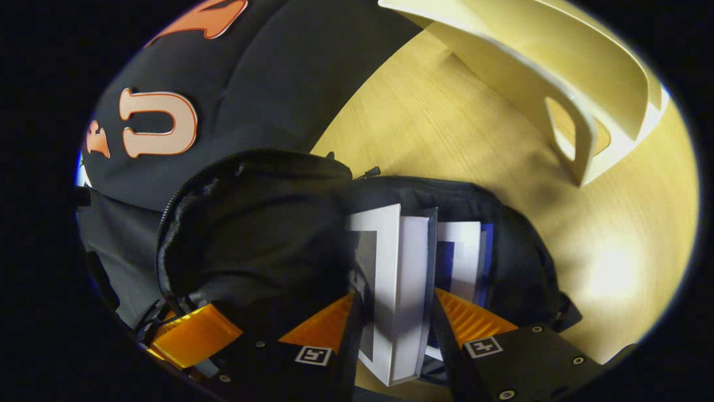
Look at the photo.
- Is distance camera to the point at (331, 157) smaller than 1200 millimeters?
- Yes
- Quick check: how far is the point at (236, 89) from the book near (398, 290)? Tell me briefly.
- 524 millimeters or so.
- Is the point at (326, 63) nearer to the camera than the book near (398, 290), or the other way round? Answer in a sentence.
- The book near (398, 290) is closest.
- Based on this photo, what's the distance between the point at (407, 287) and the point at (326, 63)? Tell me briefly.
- Looks like 493 millimeters.
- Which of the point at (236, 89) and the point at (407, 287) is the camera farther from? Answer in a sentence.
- I'd go with the point at (236, 89).
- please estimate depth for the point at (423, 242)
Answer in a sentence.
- The camera is 119 millimeters from the point at (423, 242).
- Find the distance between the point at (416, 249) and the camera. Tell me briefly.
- About 117 millimeters from the camera.
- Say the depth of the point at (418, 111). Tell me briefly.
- Maybe 290 millimeters.
